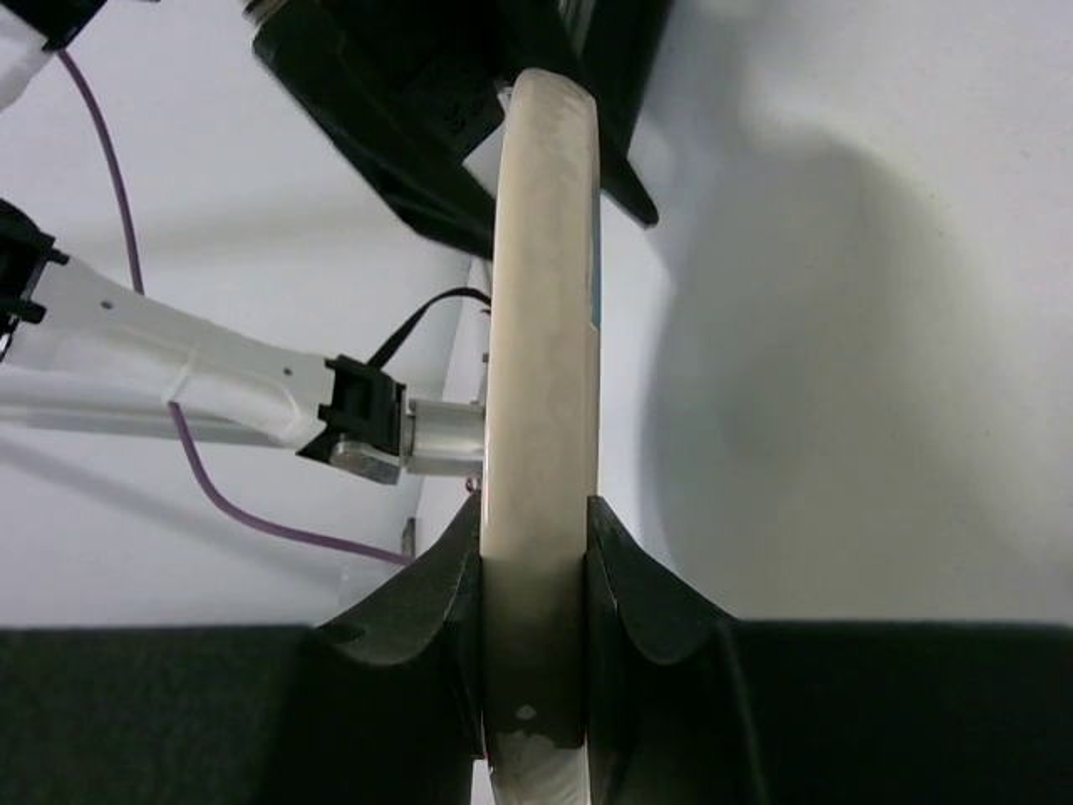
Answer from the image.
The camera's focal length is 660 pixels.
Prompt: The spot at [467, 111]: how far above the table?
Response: 107 millimeters

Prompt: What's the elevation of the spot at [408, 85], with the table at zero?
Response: 130 millimeters

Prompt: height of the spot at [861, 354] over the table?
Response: 0 millimeters

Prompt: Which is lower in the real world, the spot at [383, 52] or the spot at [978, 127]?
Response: The spot at [978, 127]

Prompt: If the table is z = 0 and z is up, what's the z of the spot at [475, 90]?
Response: 105 millimeters

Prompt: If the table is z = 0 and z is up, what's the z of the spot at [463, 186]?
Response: 110 millimeters

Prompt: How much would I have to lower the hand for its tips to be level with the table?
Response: 96 millimeters

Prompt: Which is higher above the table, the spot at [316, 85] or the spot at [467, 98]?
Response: The spot at [316, 85]

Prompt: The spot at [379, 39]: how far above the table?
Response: 141 millimeters

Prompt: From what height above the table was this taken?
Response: 140 millimeters

